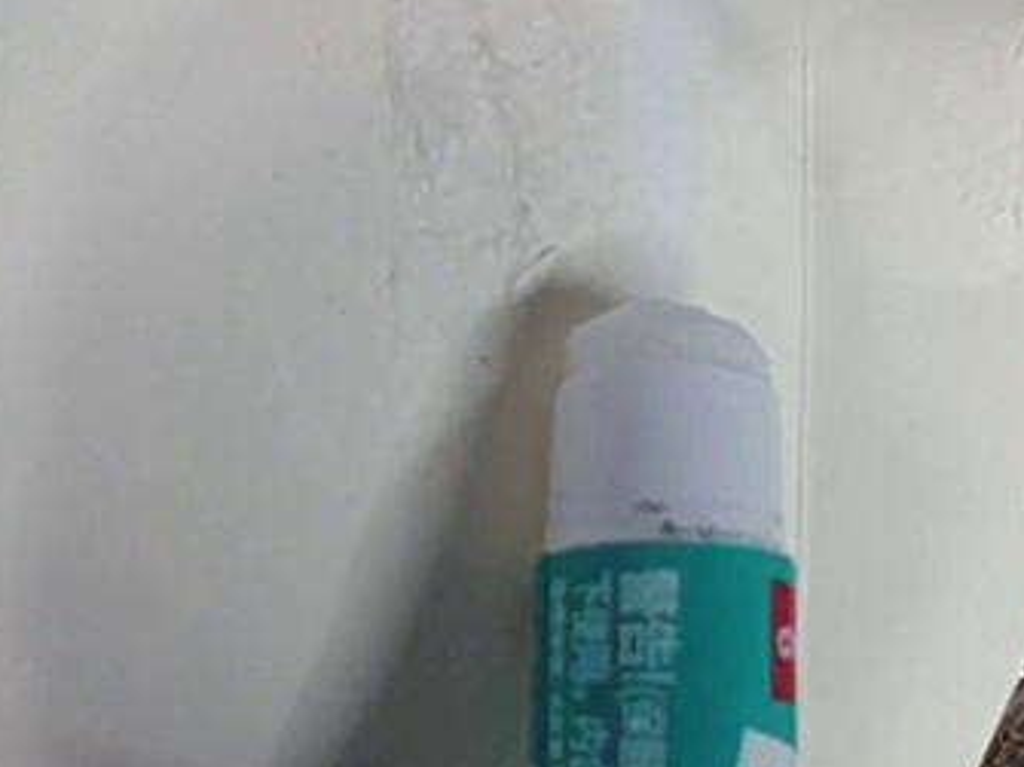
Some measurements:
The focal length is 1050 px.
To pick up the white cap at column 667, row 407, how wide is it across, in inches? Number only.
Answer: 0.8
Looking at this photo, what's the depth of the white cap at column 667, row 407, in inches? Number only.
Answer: 3.5
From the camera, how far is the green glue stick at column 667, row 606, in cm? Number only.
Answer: 8.3
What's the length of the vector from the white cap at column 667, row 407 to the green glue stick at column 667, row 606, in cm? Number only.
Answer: 1.7
